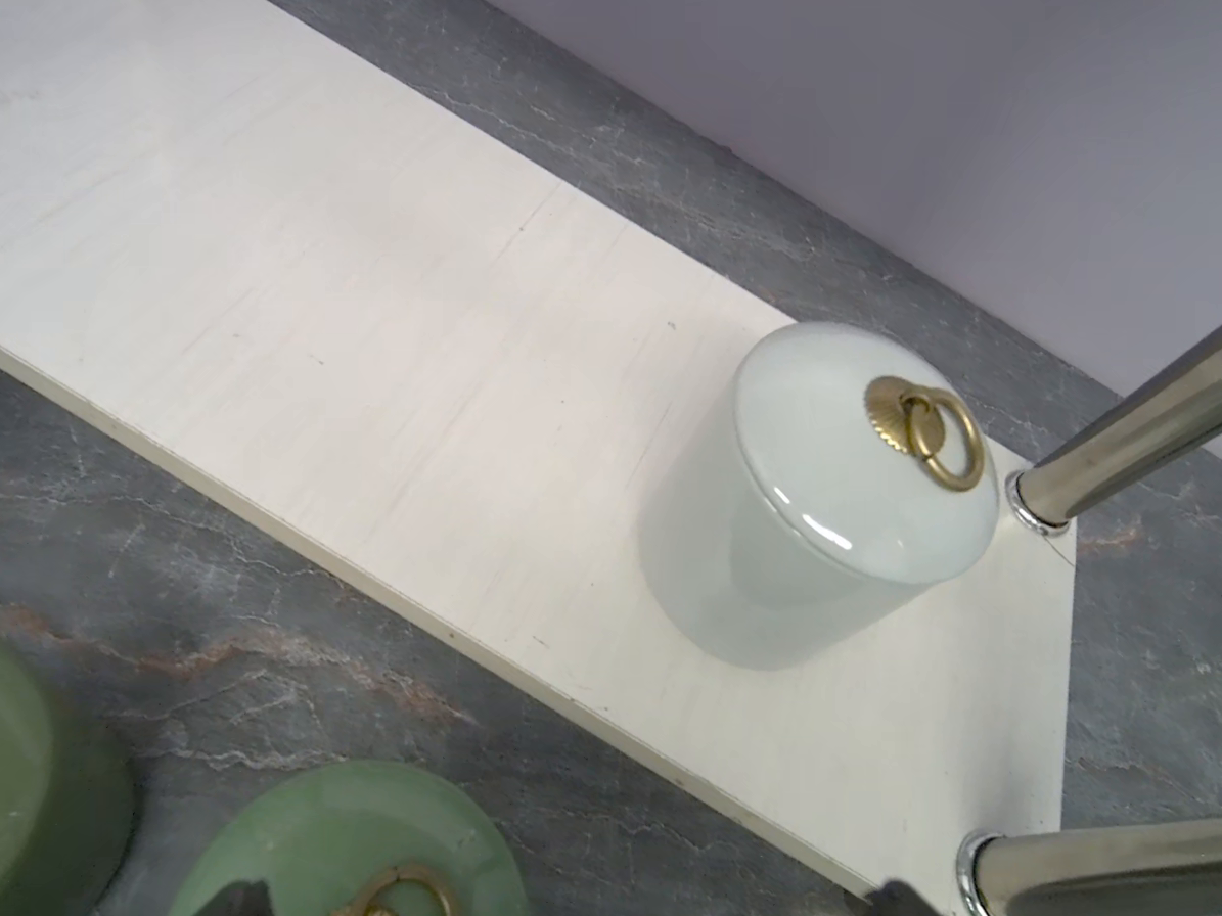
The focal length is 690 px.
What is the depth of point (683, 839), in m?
0.263
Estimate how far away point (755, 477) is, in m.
0.164
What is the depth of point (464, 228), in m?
0.282
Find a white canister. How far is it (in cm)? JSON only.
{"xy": [823, 505], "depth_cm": 16.0}
